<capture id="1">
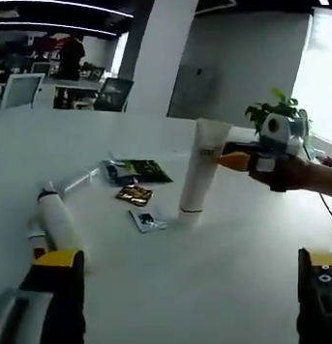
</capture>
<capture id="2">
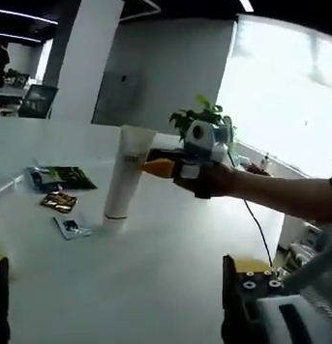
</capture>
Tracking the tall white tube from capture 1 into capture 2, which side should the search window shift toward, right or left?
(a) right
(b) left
b
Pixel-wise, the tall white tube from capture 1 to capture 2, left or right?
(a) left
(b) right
a
